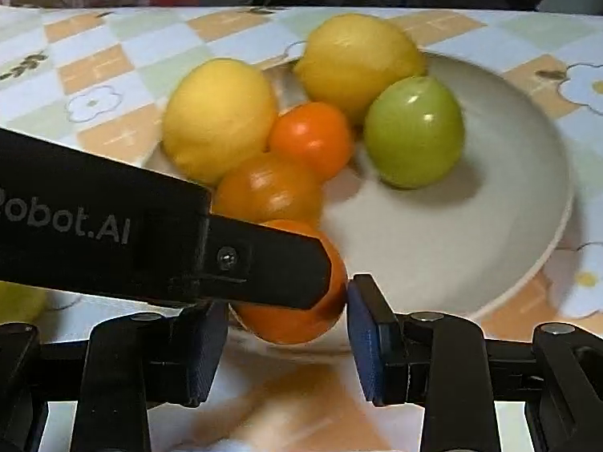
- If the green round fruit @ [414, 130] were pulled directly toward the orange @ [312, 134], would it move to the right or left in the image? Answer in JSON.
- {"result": "left"}
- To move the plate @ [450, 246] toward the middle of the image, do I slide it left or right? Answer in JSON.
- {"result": "left"}
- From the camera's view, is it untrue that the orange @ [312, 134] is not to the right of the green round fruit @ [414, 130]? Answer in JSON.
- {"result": "no"}
